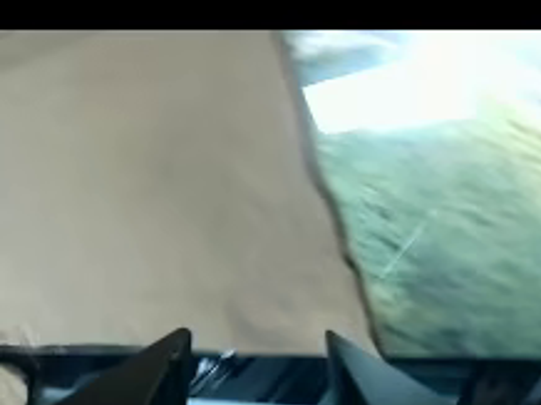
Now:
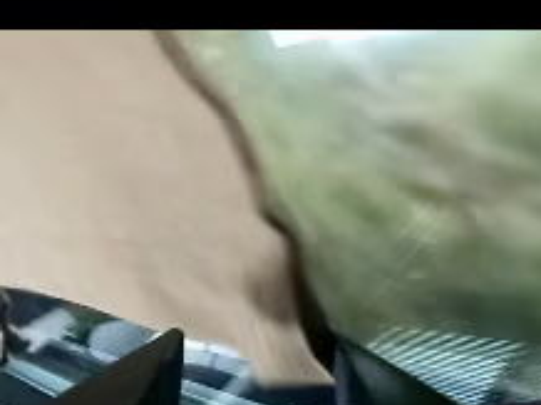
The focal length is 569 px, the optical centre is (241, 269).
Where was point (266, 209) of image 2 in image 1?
[348, 258]
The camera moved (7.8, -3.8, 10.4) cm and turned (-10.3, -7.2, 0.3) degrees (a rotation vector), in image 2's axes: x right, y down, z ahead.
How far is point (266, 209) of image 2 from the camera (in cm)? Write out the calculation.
Match in image 1: (348, 258)
Lens distortion: small
With the camera's turn undone = (348, 258) rotated by (10.3, 7.2, -0.3) degrees = (427, 151)
Disparity in x = 427 - 266 = 161 px
Pixels from centre = 427 - 241 = 186 px
Depth = (focal length * move right - pixels from centre * move ahead) / disparity = (569 * 7.8 - 186 * 10.4) / 161 = (4438.2 - 1934.4) / 161 = 2503.8 / 161 = 15.6 cm
